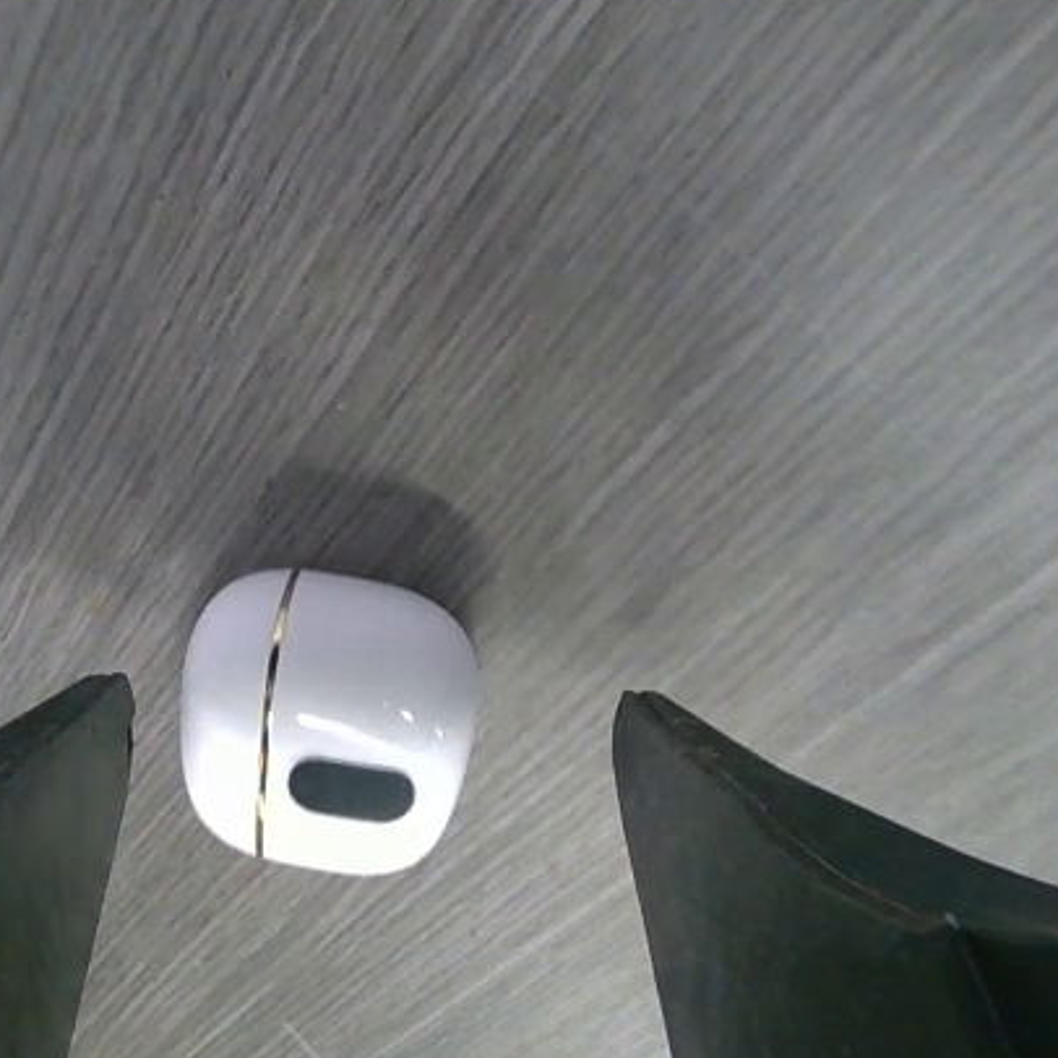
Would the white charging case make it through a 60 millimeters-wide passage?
Yep.
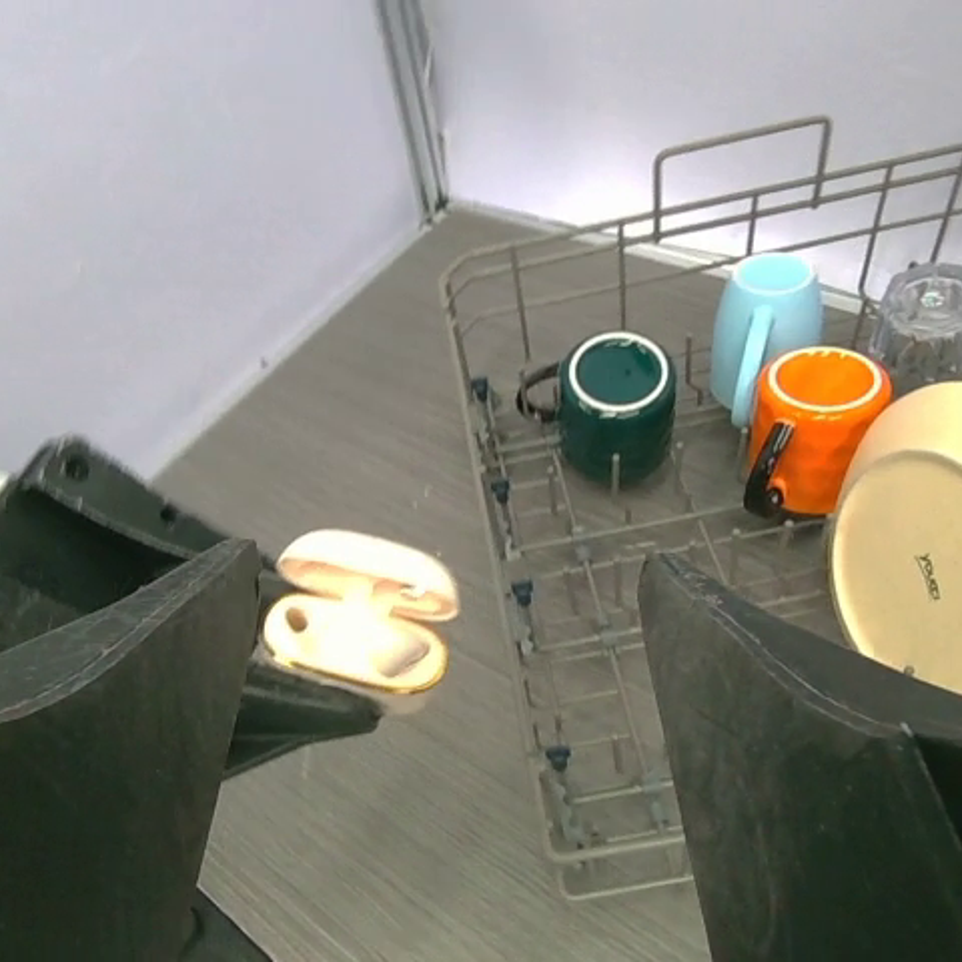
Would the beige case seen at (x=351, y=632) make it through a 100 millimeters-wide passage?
Yep.
